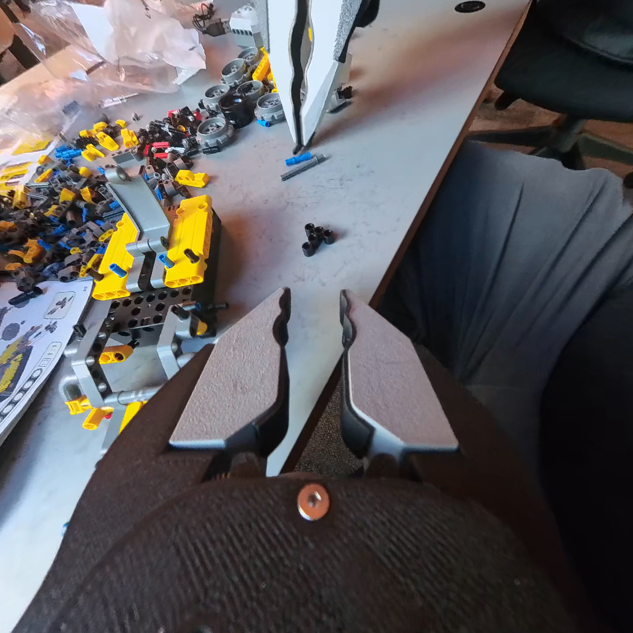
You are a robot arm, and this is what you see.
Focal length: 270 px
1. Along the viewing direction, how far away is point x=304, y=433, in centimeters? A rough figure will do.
14cm
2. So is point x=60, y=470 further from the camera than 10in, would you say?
nope
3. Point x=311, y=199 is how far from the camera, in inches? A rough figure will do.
9in
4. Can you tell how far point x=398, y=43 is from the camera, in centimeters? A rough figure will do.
32cm
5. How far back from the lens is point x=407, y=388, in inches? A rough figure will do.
3in
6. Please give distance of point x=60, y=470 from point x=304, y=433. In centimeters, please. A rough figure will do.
14cm
